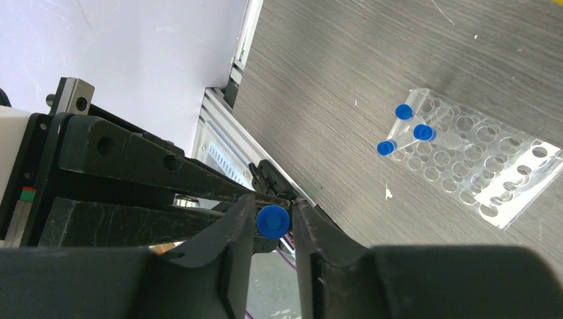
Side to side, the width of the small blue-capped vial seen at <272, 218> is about 1.4 centimetres.
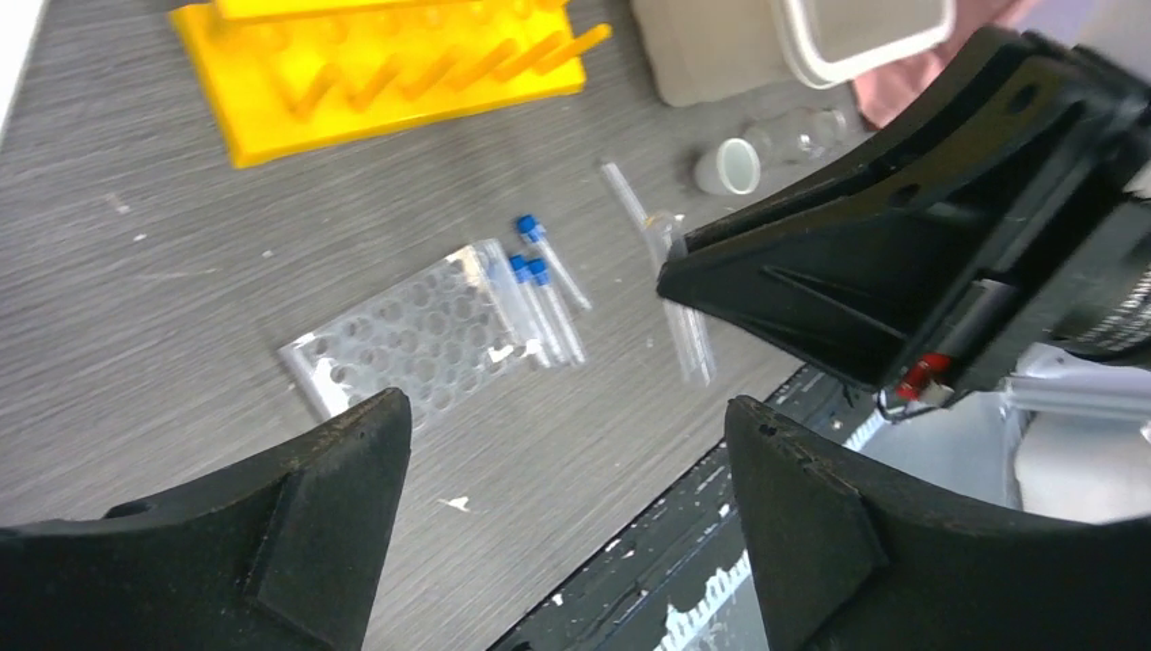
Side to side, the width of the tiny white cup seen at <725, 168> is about 5.2 centimetres.
